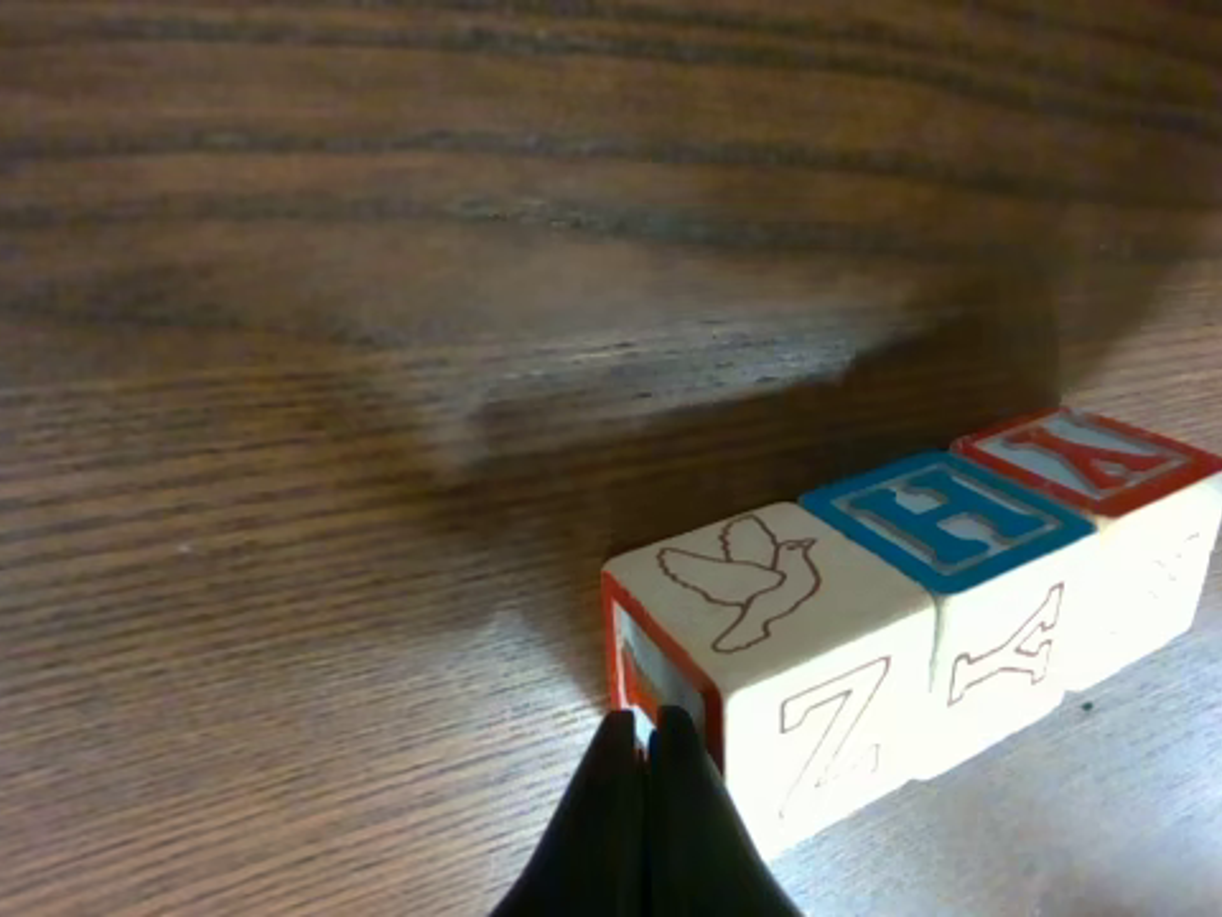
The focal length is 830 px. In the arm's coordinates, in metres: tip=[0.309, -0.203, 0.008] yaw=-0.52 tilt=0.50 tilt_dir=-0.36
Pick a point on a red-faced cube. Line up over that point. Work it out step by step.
Red-faced cube: at (1136, 480)
Spot straight below the gripper: (574, 656)
Error right in the picture ≈ 0.078 m
Error up in the picture ≈ 0.021 m
Picture right, in the arm's axes = (cos(yaw), sin(yaw)) = (cos(-0.52), sin(-0.52)) = (0.868, -0.497)
Picture up, in the arm's axes = (-sin(yaw), cos(yaw)) = (0.497, 0.868)
Move = error right × picture right + error up × picture up = 0.078 × (0.868, -0.497) + 0.021 × (0.497, 0.868) = (0.078, -0.021) m
Target = tip + move = (0.309, -0.203) + (0.078, -0.021) = (0.387, -0.224) m
Distance to move = √(0.078² + (-0.021)²) = 0.081 m
Lined up before the move (within 0.02 m)? 0.081 ≥ 0.02, so no
